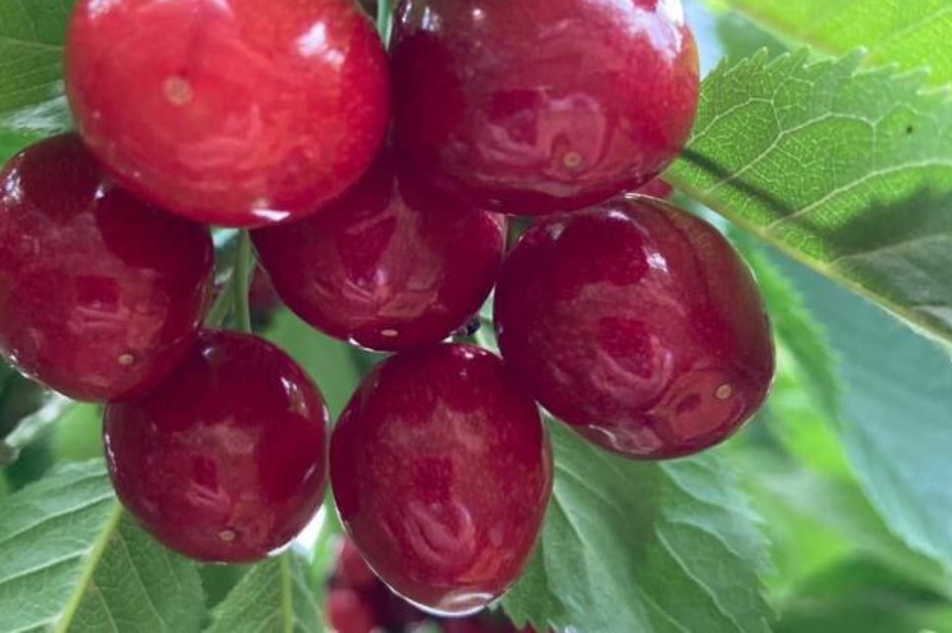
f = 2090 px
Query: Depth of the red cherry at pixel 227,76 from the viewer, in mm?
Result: 155 mm or so.
